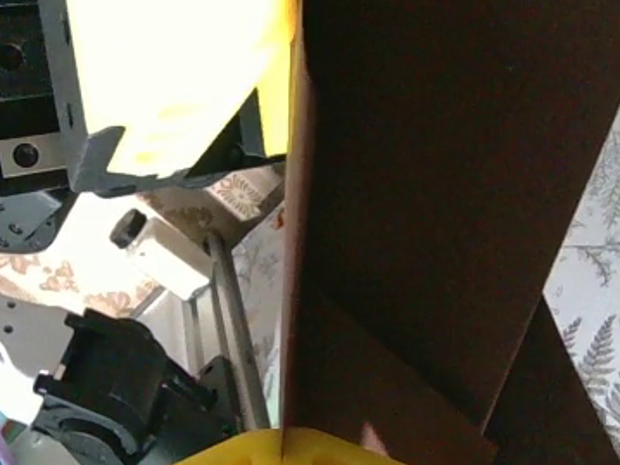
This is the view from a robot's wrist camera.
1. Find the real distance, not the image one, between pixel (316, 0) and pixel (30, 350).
The vector from pixel (316, 0) to pixel (30, 350) has a length of 35.8 cm.
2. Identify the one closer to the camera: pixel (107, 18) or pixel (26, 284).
For pixel (107, 18) versus pixel (26, 284), closer to the camera is pixel (107, 18).
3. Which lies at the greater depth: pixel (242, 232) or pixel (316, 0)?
Between pixel (242, 232) and pixel (316, 0), the more distant from the lens is pixel (242, 232).
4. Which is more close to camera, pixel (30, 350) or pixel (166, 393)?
When pixel (30, 350) and pixel (166, 393) are compared by distance to the camera, the closer is pixel (30, 350).
